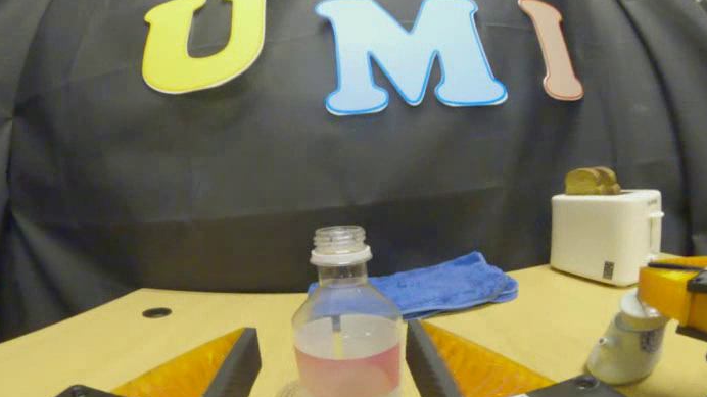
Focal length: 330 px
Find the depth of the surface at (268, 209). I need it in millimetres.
Close to 603 mm.
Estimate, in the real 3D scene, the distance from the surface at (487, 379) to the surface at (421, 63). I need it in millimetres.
Best guess: 632 mm.
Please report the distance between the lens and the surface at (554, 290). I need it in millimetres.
The depth is 470 mm.
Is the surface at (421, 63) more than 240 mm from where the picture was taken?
yes
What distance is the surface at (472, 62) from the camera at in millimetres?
Close to 595 mm.
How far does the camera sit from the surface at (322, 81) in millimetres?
Depth: 595 mm.
